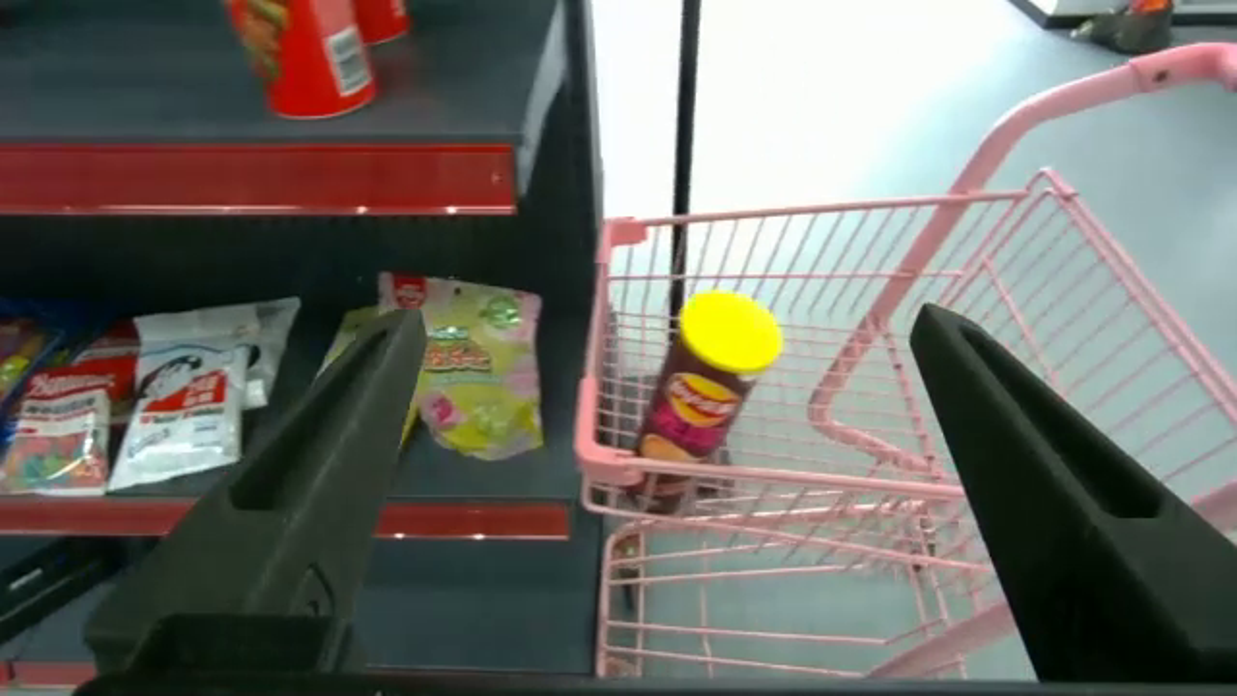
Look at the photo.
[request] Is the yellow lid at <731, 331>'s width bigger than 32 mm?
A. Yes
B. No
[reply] A. Yes
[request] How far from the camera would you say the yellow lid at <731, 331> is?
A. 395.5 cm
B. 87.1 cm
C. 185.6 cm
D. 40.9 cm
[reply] D. 40.9 cm
